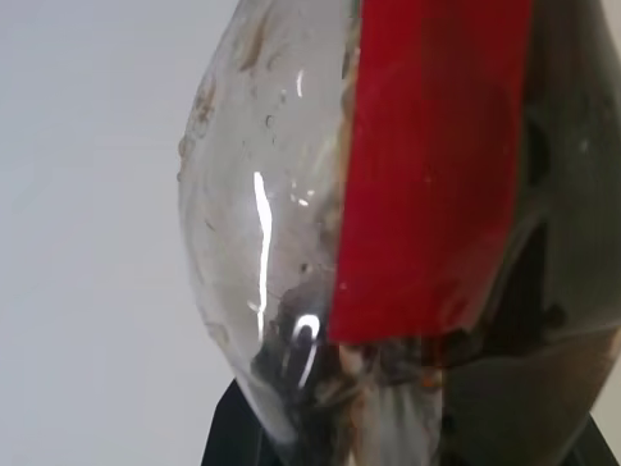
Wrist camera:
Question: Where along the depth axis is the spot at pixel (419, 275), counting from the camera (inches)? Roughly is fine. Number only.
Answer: 2

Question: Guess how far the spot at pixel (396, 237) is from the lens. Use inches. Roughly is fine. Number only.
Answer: 2

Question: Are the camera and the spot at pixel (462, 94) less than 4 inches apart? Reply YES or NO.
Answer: YES

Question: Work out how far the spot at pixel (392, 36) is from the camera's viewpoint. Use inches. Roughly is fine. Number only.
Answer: 2

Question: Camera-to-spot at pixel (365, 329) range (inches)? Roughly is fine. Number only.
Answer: 2

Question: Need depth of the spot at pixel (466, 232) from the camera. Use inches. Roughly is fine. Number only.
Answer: 2

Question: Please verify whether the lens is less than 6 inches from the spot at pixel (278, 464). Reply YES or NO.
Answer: YES

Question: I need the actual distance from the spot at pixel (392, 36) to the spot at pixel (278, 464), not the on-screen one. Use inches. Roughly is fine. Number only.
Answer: 2

